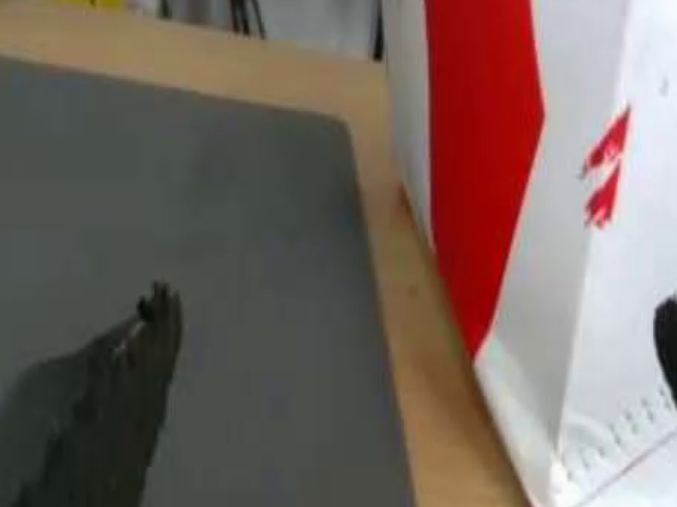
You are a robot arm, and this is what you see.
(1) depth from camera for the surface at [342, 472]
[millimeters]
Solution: I'd say 205mm.
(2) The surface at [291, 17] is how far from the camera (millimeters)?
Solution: Approximately 2796mm.
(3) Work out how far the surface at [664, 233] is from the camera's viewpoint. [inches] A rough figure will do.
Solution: Its depth is about 7in.
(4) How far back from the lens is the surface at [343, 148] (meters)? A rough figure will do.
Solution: It's 0.48m away.
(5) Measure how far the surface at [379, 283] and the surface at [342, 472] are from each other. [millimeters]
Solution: It comes to 117mm.
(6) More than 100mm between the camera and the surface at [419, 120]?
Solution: yep
